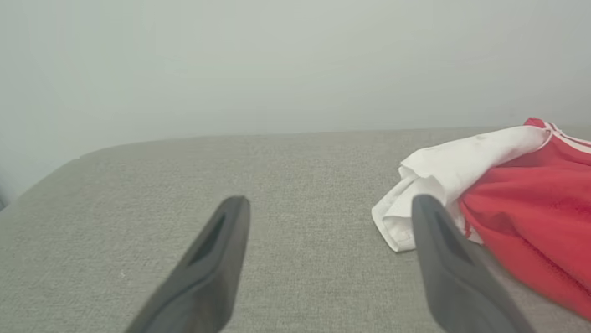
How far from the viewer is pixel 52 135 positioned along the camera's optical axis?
797 millimetres

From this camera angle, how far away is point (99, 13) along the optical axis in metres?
0.670

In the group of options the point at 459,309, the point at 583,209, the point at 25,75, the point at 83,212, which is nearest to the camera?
the point at 459,309

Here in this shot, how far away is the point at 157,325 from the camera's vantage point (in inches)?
2.80

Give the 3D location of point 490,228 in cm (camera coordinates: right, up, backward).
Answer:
(12.4, -3.9, -24.7)

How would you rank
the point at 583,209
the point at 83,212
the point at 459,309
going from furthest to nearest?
1. the point at 83,212
2. the point at 583,209
3. the point at 459,309

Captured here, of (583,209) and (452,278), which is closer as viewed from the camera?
(452,278)

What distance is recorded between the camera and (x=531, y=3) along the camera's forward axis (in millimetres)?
563

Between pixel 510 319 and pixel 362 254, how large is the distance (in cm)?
22.6

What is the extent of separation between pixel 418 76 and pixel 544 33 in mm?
197

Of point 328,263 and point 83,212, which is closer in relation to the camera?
point 328,263

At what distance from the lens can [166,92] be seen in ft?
2.361

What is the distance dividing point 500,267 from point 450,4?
18.10 inches

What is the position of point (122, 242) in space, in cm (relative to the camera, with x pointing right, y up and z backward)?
(-13.6, -6.1, -34.0)

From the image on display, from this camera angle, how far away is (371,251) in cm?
28.7

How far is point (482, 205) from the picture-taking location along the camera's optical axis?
0.833ft

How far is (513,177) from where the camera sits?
26.8cm

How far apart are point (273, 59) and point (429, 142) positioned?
32.3 cm

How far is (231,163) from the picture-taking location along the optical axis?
0.443 meters

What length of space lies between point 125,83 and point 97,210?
1.277 ft

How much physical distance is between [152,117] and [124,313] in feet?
1.719

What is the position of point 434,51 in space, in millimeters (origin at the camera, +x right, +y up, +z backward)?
(214, 178, -618)

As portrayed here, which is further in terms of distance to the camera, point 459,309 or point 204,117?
point 204,117
